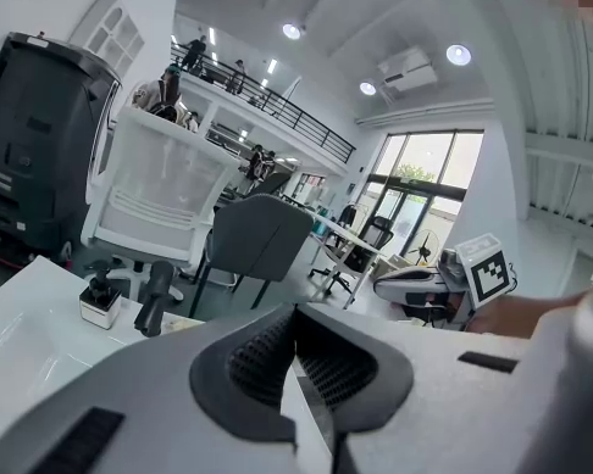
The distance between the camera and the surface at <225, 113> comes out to 4.62 meters.
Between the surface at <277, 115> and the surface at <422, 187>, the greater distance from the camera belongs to the surface at <277, 115>.
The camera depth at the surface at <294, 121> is 5.26 meters.
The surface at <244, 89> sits 4.39 meters from the camera.
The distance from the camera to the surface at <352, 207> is 5.36 meters.
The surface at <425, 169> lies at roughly 4.18 meters from the camera.
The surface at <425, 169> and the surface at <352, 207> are 2.32 meters apart.
